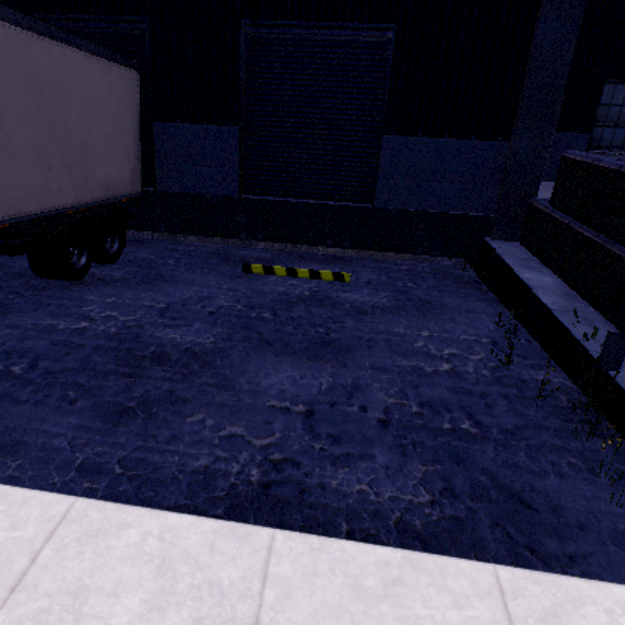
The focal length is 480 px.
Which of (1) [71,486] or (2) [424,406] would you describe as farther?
(2) [424,406]

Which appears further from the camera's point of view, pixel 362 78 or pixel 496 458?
pixel 362 78

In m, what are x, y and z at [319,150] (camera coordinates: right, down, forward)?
(0.12, -3.53, 10.33)

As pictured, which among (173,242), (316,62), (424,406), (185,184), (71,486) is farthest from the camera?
(173,242)

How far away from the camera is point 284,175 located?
10594 millimetres

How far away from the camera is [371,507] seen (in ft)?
12.8

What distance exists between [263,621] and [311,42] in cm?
992

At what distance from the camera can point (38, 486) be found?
3691 mm

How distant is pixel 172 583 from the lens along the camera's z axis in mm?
2532

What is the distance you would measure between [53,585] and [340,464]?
2.45m

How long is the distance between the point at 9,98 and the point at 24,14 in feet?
4.07

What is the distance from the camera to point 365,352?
659 cm

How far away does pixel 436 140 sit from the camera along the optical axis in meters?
9.90

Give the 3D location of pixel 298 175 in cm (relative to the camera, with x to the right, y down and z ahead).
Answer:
(-35, -308, 1057)

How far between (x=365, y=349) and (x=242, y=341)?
169 centimetres

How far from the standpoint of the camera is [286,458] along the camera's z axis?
4.33 m

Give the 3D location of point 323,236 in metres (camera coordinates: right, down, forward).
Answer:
(0.22, -1.75, 10.90)

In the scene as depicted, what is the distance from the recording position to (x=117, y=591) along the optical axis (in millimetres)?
2460

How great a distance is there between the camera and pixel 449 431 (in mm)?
4990

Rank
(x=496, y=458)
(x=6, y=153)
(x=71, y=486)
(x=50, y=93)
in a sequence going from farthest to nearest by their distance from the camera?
1. (x=50, y=93)
2. (x=6, y=153)
3. (x=496, y=458)
4. (x=71, y=486)

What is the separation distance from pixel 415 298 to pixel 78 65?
23.0 ft

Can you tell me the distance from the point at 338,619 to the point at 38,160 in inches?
277

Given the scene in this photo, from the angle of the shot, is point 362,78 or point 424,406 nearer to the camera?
point 424,406
